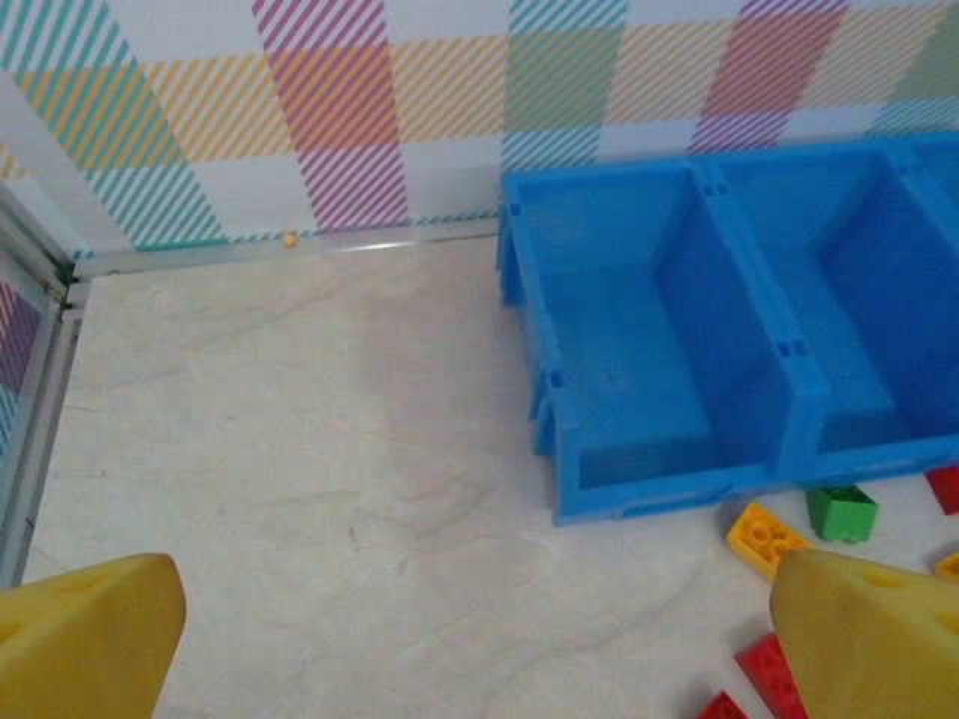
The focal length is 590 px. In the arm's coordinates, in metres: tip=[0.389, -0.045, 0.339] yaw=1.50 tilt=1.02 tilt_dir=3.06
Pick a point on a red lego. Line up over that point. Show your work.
Red lego: pixel (764, 665)
Spot straight below the gripper: (464, 696)
Offset right in the picture ≈ 0.182 m
Offset up in the picture ≈ 0.014 m
Picture right, in the arm's axes = (cos(yaw), sin(yaw)) = (cos(1.50), sin(1.50)) = (0.071, 0.997)
Picture up, in the arm's axes = (-sin(yaw), cos(yaw)) = (-0.997, 0.071)
Move = offset right * picture right + offset up * picture up = 0.182 * (0.071, 0.997) + 0.014 * (-0.997, 0.071) = (-0.001, 0.182) m
Goal = tip + move = (0.389, -0.045) + (-0.001, 0.182) = (0.388, 0.137) m
Distance to move = sqrt((-0.001)^2 + 0.182^2) = 0.182 m
Lined up before moving (within 0.02 m)? 0.182 >= 0.02, so no
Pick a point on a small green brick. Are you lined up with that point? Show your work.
Small green brick: pixel (844, 510)
Spot straight below the gripper: (464, 696)
Offset right in the picture ≈ 0.255 m
Offset up in the picture ≈ 0.106 m
Picture right, in the arm's axes = (cos(yaw), sin(yaw)) = (cos(1.50), sin(1.50)) = (0.071, 0.997)
Picture up, in the arm's axes = (-sin(yaw), cos(yaw)) = (-0.997, 0.071)
Move = offset right * picture right + offset up * picture up = 0.255 * (0.071, 0.997) + 0.106 * (-0.997, 0.071) = (-0.088, 0.262) m
Goal = tip + move = (0.389, -0.045) + (-0.088, 0.262) = (0.301, 0.217) m
Distance to move = sqrt((-0.088)^2 + 0.262^2) = 0.276 m
Lined up (within 0.02 m)? 0.276 >= 0.02, so no
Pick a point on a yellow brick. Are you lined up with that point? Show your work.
Yellow brick: pixel (757, 538)
Spot straight below the gripper: (464, 696)
Offset right in the picture ≈ 0.200 m
Offset up in the picture ≈ 0.093 m
Picture right, in the arm's axes = (cos(yaw), sin(yaw)) = (cos(1.50), sin(1.50)) = (0.071, 0.997)
Picture up, in the arm's axes = (-sin(yaw), cos(yaw)) = (-0.997, 0.071)
Move = offset right * picture right + offset up * picture up = 0.200 * (0.071, 0.997) + 0.093 * (-0.997, 0.071) = (-0.079, 0.206) m
Goal = tip + move = (0.389, -0.045) + (-0.079, 0.206) = (0.310, 0.161) m
Distance to move = sqrt((-0.079)^2 + 0.206^2) = 0.221 m
Lined up (within 0.02 m)? 0.221 >= 0.02, so no
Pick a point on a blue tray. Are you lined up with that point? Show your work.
Blue tray: pixel (740, 315)
Spot straight below the gripper: (464, 696)
Offset right in the picture ≈ 0.182 m
Offset up in the picture ≈ 0.214 m
Picture right, in the arm's axes = (cos(yaw), sin(yaw)) = (cos(1.50), sin(1.50)) = (0.071, 0.997)
Picture up, in the arm's axes = (-sin(yaw), cos(yaw)) = (-0.997, 0.071)
Move = offset right * picture right + offset up * picture up = 0.182 * (0.071, 0.997) + 0.214 * (-0.997, 0.071) = (-0.200, 0.197) m
Goal = tip + move = (0.389, -0.045) + (-0.200, 0.197) = (0.189, 0.152) m
Distance to move = sqrt((-0.200)^2 + 0.197^2) = 0.281 m
Lined up (within 0.02 m)? 0.281 >= 0.02, so no
